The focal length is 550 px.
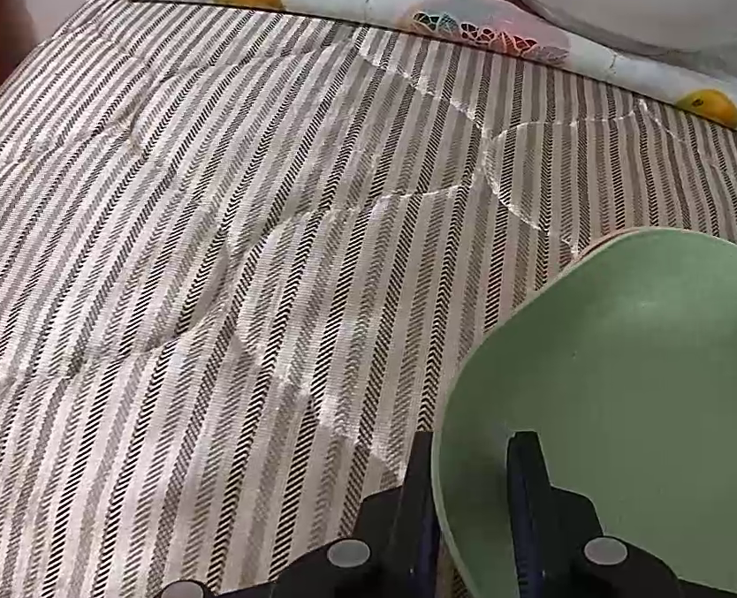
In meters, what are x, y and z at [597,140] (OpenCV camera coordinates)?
(0.100, -0.073, 0.220)

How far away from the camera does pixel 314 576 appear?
0.074 meters

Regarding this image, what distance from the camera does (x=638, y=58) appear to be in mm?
232

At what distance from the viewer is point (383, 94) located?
224mm

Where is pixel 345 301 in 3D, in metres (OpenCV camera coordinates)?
(-0.007, 0.001, 0.170)

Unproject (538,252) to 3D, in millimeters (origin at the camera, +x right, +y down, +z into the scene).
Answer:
(60, -17, 185)

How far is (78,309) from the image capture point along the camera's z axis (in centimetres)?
16.2

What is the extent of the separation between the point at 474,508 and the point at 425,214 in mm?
110

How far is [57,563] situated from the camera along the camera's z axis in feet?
0.399

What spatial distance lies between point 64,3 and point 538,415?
61.4 centimetres

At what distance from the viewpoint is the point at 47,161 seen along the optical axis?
19.7 cm

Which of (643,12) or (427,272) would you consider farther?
(643,12)

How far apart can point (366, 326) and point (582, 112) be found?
153 millimetres

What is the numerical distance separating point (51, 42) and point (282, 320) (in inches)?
8.98

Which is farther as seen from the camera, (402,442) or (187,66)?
(187,66)

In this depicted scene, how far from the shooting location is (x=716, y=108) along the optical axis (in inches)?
8.96

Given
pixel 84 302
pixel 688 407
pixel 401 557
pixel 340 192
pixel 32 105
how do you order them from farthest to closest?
pixel 32 105 > pixel 340 192 > pixel 84 302 > pixel 688 407 > pixel 401 557

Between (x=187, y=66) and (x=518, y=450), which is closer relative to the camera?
(x=518, y=450)

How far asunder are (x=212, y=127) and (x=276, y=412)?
0.122 metres

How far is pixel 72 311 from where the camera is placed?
16.2cm

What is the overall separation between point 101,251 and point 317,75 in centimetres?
12.0

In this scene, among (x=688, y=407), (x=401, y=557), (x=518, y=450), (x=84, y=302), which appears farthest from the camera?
(x=84, y=302)

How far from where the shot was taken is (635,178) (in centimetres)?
21.0
